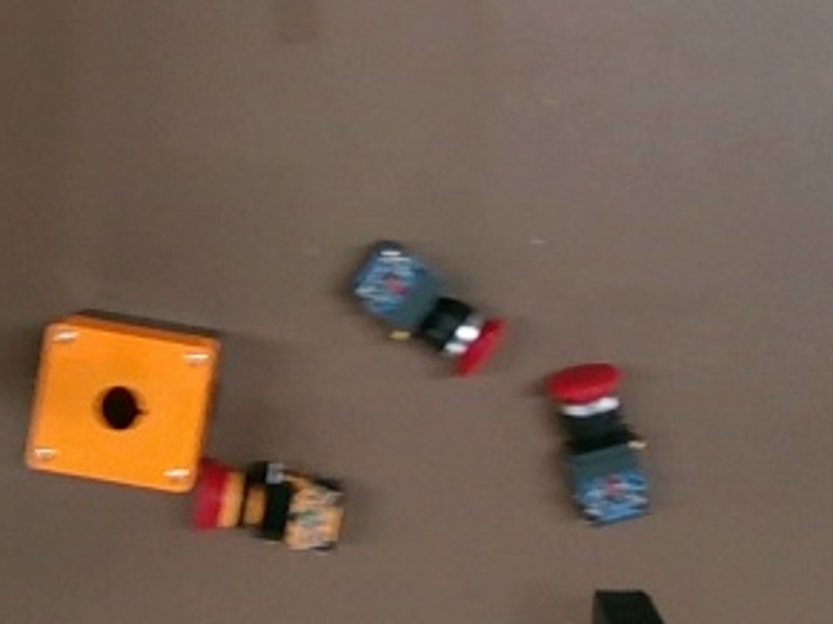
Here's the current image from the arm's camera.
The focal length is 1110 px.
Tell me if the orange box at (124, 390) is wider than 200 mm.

No

